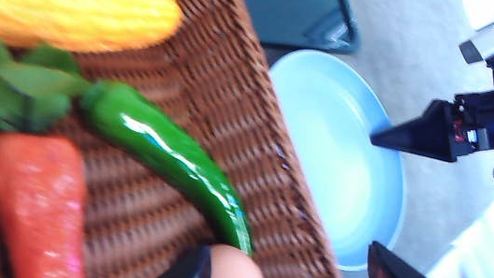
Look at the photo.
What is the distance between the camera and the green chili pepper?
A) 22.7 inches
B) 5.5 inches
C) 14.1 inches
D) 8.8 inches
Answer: D
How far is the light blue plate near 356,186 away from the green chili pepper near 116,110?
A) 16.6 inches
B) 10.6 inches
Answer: B
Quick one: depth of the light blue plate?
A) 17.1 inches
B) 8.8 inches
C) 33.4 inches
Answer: A
